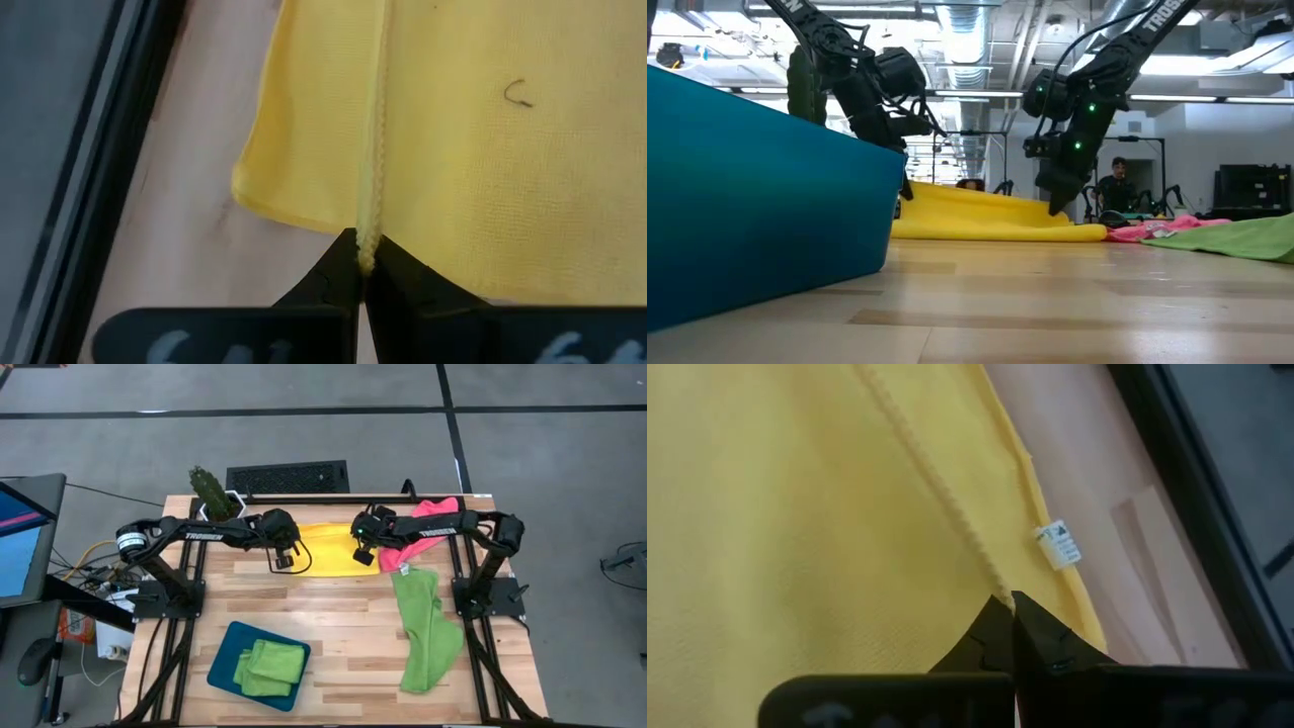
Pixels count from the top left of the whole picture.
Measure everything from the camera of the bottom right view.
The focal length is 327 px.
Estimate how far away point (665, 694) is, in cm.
10.4
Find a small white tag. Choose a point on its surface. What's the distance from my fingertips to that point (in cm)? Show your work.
Where the fingertips would meet: pixel (1004, 603), depth ≈ 10.9 cm
Small white tag: pixel (1059, 545), depth ≈ 15.2 cm
Forward = object depth - fingertip depth = 15.2 - 10.9 = 4.3 cm
Right of the fingertips ≈ 2.9 cm
Down from the fingertips ≈ -1.9 cm
Distance = sqrt(forward^2 + right^2 + down^2) = sqrt(4.3^2 + 2.9^2 + (-1.9)^2) = 5.5 cm
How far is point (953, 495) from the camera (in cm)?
14.3
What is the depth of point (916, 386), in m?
0.14
